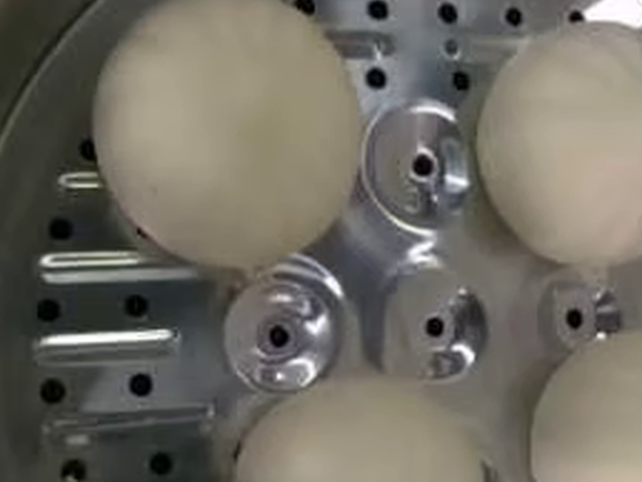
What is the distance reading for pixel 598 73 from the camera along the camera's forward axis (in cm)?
25.0

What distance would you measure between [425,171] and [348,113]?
0.05 meters

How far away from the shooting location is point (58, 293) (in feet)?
0.76

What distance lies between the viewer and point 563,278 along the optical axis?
0.28 m

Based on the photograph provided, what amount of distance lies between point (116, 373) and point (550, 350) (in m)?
0.14

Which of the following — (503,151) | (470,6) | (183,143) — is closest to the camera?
(183,143)

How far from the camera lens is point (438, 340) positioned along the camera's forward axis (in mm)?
263

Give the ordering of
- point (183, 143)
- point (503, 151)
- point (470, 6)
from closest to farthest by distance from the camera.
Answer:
point (183, 143) → point (503, 151) → point (470, 6)

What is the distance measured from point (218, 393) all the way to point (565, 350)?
0.12 m

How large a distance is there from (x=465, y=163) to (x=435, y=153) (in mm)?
11

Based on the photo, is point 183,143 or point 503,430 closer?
point 183,143

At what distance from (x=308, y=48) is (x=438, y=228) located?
0.07 meters

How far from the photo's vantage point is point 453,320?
0.27 metres

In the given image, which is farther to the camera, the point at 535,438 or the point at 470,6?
the point at 470,6

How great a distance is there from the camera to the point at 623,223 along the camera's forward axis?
253 mm

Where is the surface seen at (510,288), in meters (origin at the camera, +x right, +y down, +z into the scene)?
(0.063, 0.016, 0.274)

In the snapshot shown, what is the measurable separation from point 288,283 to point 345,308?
0.02 meters

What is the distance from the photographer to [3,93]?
0.21m

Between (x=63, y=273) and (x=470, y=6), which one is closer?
(x=63, y=273)

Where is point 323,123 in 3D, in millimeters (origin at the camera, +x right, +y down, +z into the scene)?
(1, -31, 228)

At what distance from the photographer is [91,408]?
0.23 meters

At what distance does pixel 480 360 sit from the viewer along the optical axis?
0.873ft

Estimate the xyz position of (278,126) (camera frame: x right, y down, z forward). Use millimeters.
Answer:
(-11, -30, 222)
